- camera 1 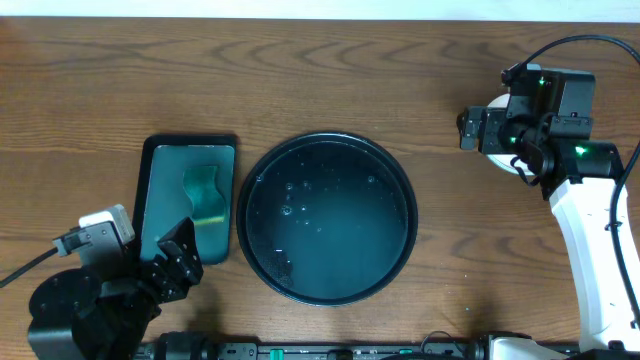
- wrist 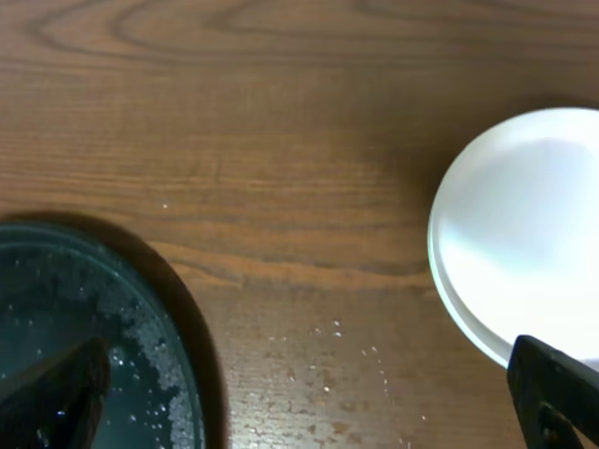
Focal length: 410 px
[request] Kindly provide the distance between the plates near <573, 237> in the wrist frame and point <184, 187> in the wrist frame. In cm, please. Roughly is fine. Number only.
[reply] 30
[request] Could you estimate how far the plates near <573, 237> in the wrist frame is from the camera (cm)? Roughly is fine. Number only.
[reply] 28
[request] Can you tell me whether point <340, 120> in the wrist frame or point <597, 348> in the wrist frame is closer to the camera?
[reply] point <597, 348> in the wrist frame
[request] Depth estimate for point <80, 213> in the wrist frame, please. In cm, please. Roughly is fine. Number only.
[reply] 35
